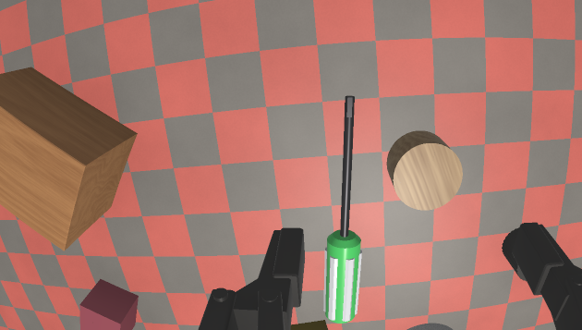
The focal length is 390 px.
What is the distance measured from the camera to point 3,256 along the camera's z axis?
0.854 ft

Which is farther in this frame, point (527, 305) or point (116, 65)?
point (527, 305)

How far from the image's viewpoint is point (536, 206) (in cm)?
20.4

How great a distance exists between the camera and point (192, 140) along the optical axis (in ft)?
0.69

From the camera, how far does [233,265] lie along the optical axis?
0.23 meters

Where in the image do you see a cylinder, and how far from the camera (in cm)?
(424, 170), 17.9 cm

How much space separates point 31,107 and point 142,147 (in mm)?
68

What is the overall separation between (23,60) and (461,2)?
0.845 feet

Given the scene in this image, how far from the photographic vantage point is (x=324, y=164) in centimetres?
20.8

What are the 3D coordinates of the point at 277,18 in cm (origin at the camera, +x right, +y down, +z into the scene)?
(-0.7, -7.2, 18.5)

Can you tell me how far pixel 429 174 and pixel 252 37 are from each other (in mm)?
110

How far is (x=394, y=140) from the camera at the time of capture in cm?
20.0

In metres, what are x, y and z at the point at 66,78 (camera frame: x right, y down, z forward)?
(-0.135, -0.051, 0.206)

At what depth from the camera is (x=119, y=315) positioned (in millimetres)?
230

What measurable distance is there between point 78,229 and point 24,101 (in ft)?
0.24

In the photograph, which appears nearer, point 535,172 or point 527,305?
point 535,172

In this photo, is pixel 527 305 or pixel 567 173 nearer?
pixel 567 173

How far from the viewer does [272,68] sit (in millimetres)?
194

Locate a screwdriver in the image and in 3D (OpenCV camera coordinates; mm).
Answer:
(344, 243), at (28, 41, 203)
